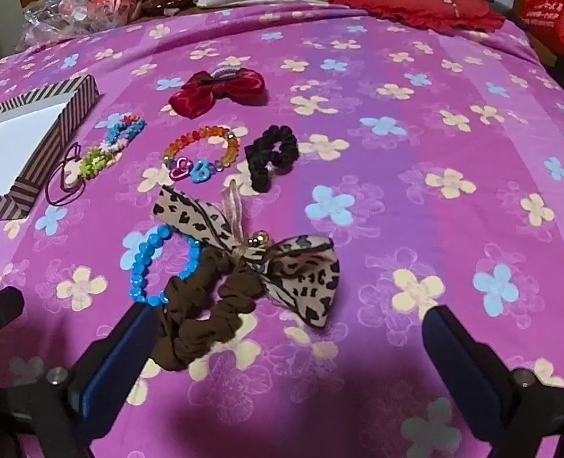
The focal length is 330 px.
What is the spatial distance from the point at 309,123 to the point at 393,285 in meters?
0.181

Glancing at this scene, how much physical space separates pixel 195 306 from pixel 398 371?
0.399 feet

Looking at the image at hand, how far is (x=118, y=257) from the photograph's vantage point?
0.219m

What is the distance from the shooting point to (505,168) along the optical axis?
257 mm

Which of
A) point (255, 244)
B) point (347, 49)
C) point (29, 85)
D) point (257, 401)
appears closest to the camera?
point (257, 401)

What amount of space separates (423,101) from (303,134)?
0.157 m

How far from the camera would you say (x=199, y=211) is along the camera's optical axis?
0.668ft

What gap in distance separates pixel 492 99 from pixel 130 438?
0.504 meters

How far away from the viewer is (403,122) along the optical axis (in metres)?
0.302

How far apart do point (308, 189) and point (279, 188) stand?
0.076 ft

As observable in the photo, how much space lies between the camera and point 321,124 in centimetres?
30.2

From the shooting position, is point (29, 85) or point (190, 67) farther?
point (29, 85)

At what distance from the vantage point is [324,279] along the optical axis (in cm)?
15.2

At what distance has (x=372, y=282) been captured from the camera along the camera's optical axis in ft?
0.651

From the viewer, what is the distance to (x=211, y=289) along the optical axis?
0.647 ft

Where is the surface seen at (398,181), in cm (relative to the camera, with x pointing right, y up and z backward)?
(9.5, 3.9, -25.1)

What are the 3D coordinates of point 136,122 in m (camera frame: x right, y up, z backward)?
(-0.158, 0.114, -0.314)

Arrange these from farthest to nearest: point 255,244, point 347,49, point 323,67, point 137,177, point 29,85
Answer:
point 29,85
point 347,49
point 323,67
point 137,177
point 255,244

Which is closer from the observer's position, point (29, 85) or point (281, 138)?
point (281, 138)

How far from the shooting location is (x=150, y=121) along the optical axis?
32.6cm

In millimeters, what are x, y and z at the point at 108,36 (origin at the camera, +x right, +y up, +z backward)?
(-417, 453, -594)

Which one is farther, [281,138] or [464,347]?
[281,138]

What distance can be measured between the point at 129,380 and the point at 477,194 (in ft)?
0.894
